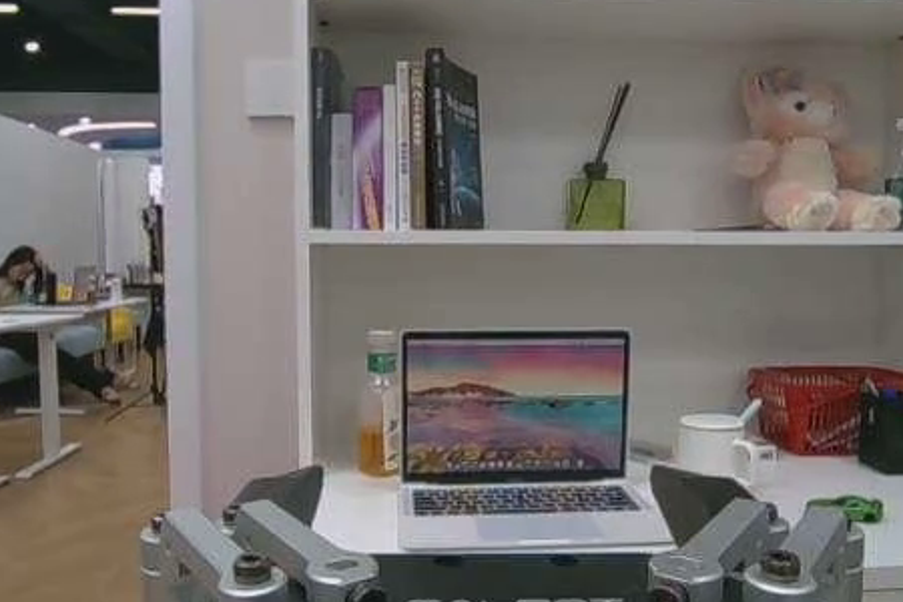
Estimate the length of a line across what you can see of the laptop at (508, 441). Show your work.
Actual size ≈ 29.0 cm
Edges: (404, 441), (627, 441)
Size in pixels = 627 - 404 = 223 px
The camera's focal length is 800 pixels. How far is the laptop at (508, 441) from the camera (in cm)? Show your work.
Distance = focal length · actual size / size in pixels = 800 · 29.0 / 223 = 104.0 cm
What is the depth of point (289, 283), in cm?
130.2
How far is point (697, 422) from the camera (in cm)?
102.1
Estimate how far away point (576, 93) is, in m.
1.30
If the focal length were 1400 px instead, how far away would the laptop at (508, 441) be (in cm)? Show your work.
Distance = focal length · actual size / size in pixels = 1400 · 29.0 / 223 = 182.1 cm
